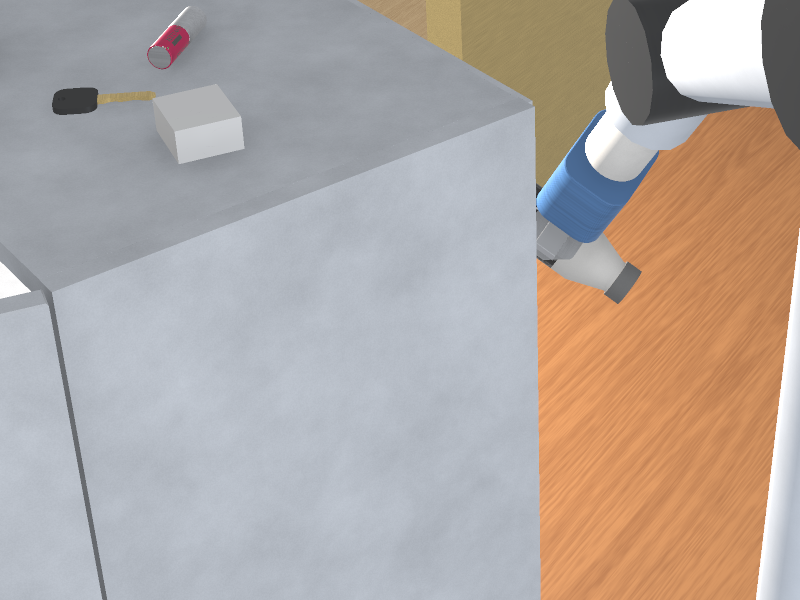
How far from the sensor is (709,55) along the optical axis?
104.1cm

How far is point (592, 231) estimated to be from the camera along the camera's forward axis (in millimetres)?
1331

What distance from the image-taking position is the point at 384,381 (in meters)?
0.975

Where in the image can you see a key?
(91, 99)

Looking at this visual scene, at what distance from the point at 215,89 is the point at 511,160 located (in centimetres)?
15.3

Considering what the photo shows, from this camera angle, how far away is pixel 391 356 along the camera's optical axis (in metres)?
0.970

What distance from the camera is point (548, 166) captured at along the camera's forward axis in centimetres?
341.9

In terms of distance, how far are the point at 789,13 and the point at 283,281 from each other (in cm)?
26.5

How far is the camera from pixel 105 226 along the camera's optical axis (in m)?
0.875

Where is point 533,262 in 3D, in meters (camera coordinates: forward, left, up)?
(1.001, -0.070, 0.020)

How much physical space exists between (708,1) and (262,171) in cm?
33.7

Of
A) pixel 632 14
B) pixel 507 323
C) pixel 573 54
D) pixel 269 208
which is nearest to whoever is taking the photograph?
pixel 269 208

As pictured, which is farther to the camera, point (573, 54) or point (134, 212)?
point (573, 54)

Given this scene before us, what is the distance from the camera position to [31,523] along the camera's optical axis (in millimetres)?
879

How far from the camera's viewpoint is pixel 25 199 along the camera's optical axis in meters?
0.900

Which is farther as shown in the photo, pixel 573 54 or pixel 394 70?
pixel 573 54

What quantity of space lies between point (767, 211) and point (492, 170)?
1210 mm

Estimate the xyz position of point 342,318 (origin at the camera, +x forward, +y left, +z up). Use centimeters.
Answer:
(93.8, 2.8, -0.9)
